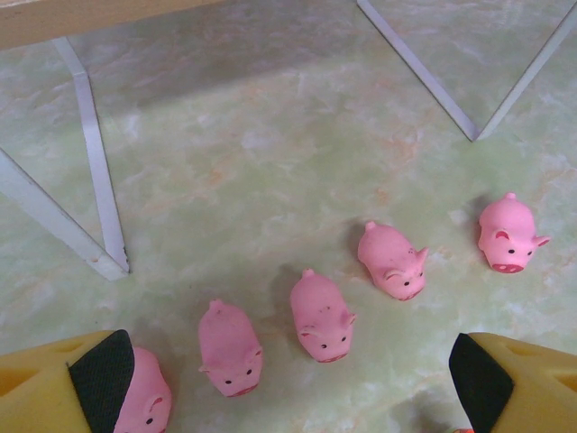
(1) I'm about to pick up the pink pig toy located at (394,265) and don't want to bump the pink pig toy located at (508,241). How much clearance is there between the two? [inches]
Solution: 1.8
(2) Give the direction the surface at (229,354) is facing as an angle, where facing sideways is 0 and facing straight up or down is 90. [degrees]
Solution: 89
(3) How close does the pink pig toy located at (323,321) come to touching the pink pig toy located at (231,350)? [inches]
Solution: 0.8
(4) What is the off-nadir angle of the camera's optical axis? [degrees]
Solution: 28
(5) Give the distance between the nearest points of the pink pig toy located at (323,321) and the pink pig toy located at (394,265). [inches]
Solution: 0.9
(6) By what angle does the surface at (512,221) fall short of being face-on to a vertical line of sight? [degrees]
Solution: 7
